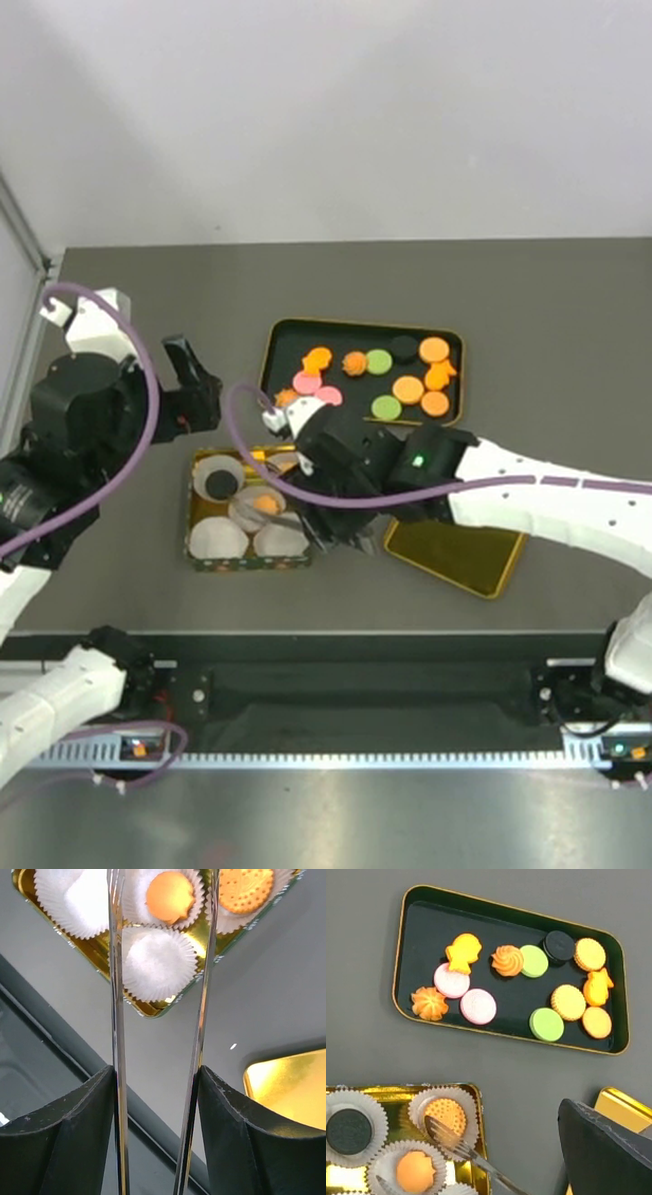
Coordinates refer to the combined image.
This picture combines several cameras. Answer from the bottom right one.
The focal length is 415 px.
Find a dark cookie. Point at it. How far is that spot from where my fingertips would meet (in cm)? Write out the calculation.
Where the fingertips would meet: at (437, 1110), depth ≈ 14.9 cm
Dark cookie: at (346, 1131), depth ≈ 40.6 cm
Forward = object depth - fingertip depth = 40.6 - 14.9 = 25.7 cm
Right of the fingertips ≈ -8.8 cm
Down from the fingertips ≈ 5.4 cm
Straight-line distance = √(forward² + right² + down²) = √(25.7² + (-8.8)² + 5.4²) = 27.7 cm
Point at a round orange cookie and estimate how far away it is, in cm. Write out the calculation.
Pixel: (416, 1171)
Edge pixels: (415, 1151), (415, 1193)
Span in pixels = 1193 - 1151 = 42 px
True span ≈ 4.1 cm
Distance from the camera = focal length × true span / span in pixels = 415 × 4.1 / 42 = 40.5 cm
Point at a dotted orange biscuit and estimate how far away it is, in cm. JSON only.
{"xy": [448, 1116], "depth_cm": 44.2}
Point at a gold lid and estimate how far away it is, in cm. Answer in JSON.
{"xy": [620, 1109], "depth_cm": 52.7}
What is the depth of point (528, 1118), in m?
0.49
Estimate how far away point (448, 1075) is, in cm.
47.5
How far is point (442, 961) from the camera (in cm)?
51.3
